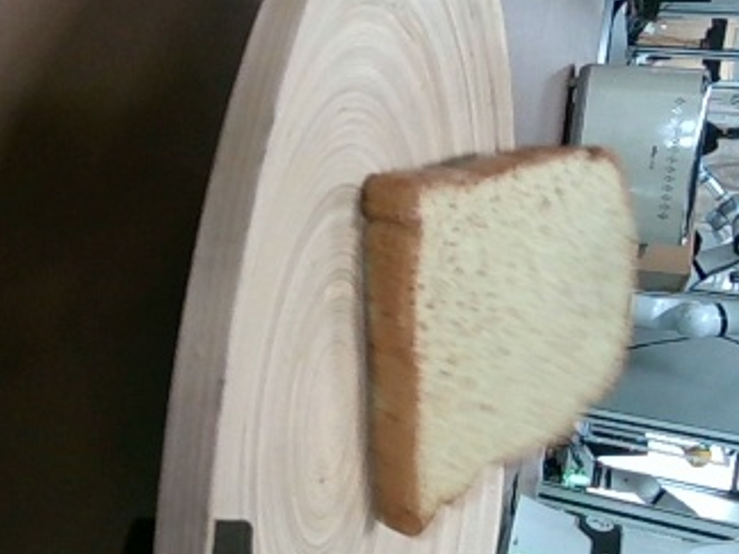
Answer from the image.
| the surface at (169, 21) camera depth | 18 centimetres |
| bread (x, y) | (498, 320) |
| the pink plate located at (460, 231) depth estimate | Not in the image |
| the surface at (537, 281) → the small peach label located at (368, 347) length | No small peach label visible |
